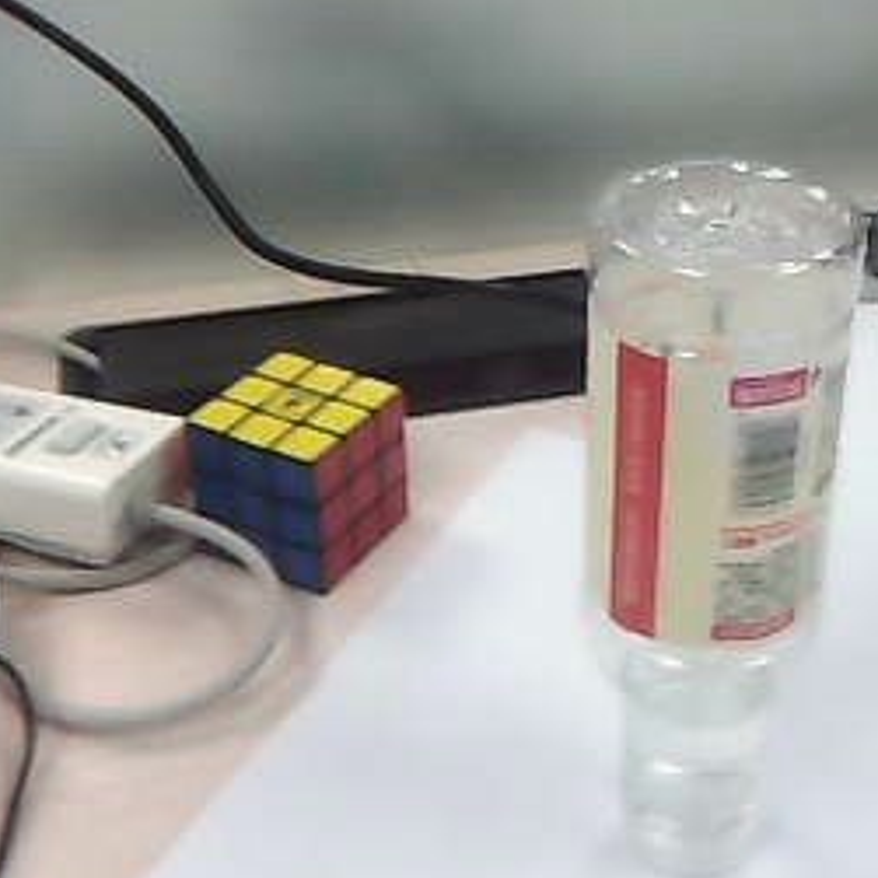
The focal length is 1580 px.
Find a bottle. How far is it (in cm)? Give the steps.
Pixel: (725, 264)
Edges: (593, 515), (824, 522)
Apparent span = sqrt((824 - 593)**2 + (522 - 515)**2) = 231 px
Actual span ~ 5.6 cm
Depth = focal length * actual span / apparent span = 1580 * 5.6 / 231 = 38.3 cm
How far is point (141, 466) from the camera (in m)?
0.56
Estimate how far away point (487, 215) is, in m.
0.81
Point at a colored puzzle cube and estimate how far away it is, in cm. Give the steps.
Pixel: (299, 449)
Edges: (225, 392), (393, 523)
Apparent span = sqrt((393 - 225)**2 + (523 - 392)**2) = 213 px
Actual span ~ 7.9 cm
Depth = focal length * actual span / apparent span = 1580 * 7.9 / 213 = 58.6 cm
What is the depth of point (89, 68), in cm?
72.2
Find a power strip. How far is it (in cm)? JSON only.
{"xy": [64, 473], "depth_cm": 55.8}
